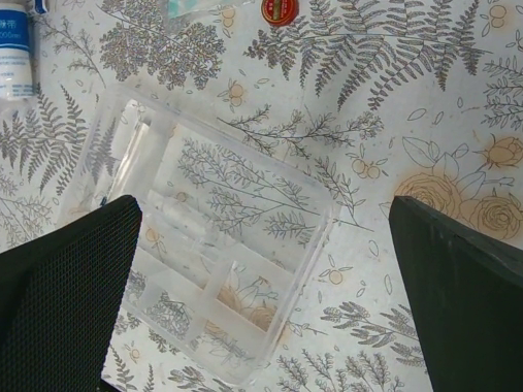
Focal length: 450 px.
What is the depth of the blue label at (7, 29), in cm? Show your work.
Physical size ≈ 3.2 cm
Edge pixels: (7, 10), (7, 47)
Apparent size = 47 − 10 = 37 px
Distance = focal length × physical size / apparent size = 450 × 3.2 / 37 = 38.9 cm
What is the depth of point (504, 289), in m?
0.08
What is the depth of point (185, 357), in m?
0.35
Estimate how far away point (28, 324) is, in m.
0.08
